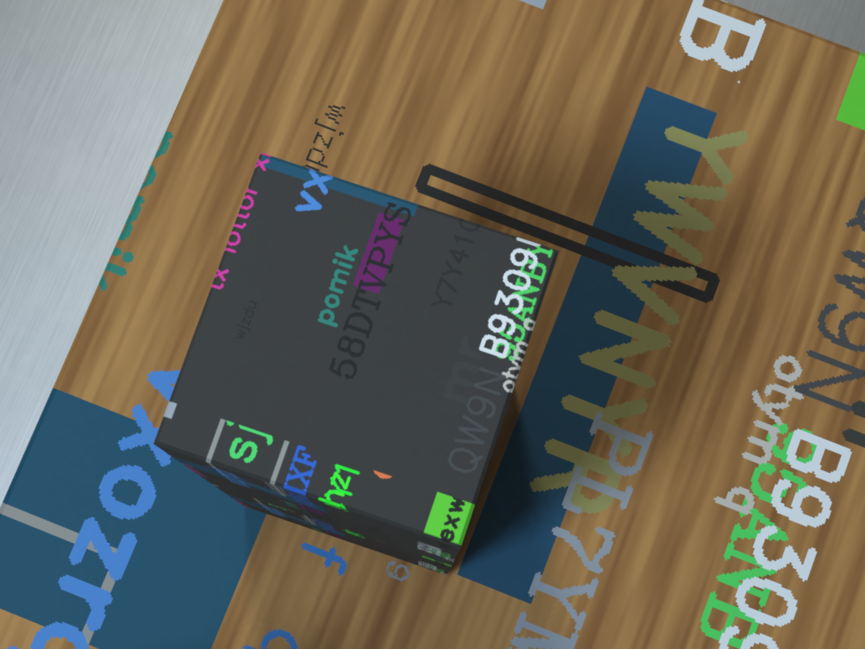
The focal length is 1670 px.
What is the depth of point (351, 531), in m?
0.47
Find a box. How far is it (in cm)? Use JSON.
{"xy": [355, 362], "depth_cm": 37.1}
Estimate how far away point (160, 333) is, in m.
0.57
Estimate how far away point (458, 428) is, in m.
0.37
